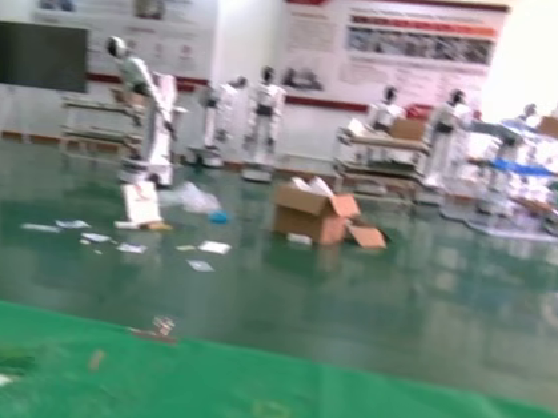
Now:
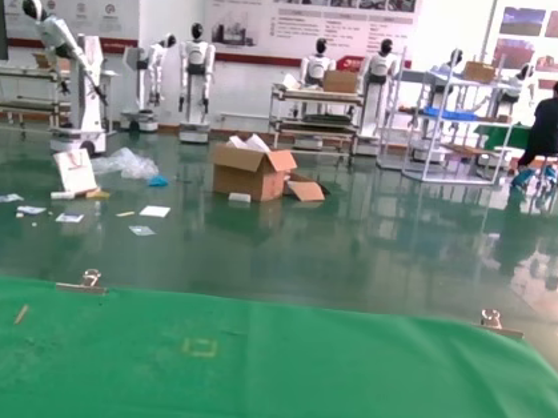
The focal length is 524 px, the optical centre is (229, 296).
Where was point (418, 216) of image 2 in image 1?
[481, 269]
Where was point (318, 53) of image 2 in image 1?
[387, 101]
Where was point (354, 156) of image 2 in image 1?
[417, 204]
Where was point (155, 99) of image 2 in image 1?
[220, 136]
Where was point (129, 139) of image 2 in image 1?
[194, 173]
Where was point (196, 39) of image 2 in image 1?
[266, 81]
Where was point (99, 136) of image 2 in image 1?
[165, 169]
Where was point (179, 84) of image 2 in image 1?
[245, 123]
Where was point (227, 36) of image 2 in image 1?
[296, 80]
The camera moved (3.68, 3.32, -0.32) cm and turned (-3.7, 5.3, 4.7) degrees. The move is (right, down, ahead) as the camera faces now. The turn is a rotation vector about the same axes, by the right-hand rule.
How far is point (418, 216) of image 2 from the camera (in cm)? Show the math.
In image 1: (481, 269)
Lens distortion: small
Without the rotation = (481, 269) rotated by (3.7, -5.3, -4.7) degrees = (421, 219)
Disparity in x = 421 - 418 = 3 px, too small to triangulate
Estimated depth: about 420.3 cm
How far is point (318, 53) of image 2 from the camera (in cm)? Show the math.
In image 1: (387, 101)
Lens distortion: small
Without the rotation = (387, 101) rotated by (3.7, -5.3, -4.7) degrees = (321, 56)
Disparity in x = 321 - 318 = 3 px, too small to triangulate
Estimated depth: about 589.6 cm
